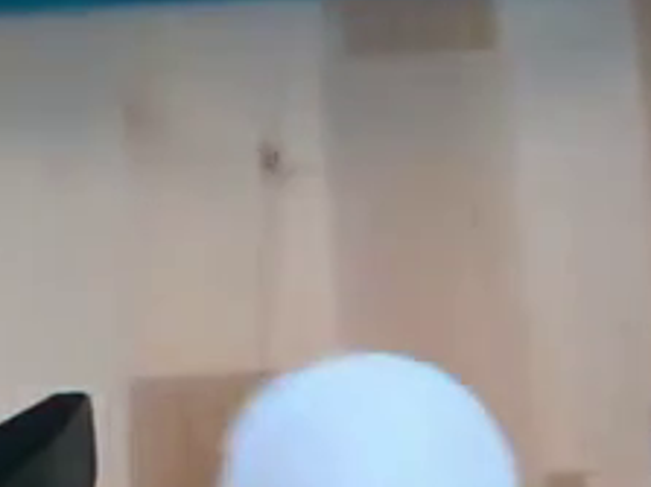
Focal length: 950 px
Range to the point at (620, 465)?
8.3 inches
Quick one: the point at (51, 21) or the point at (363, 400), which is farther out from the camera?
the point at (51, 21)
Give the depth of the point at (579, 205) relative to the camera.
8.9 inches
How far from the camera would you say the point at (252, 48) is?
9.0 inches
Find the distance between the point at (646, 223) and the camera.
8.9 inches
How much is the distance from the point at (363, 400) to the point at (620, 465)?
3.7 inches
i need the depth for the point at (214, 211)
8.6 inches
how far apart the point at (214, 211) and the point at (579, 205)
3.4 inches
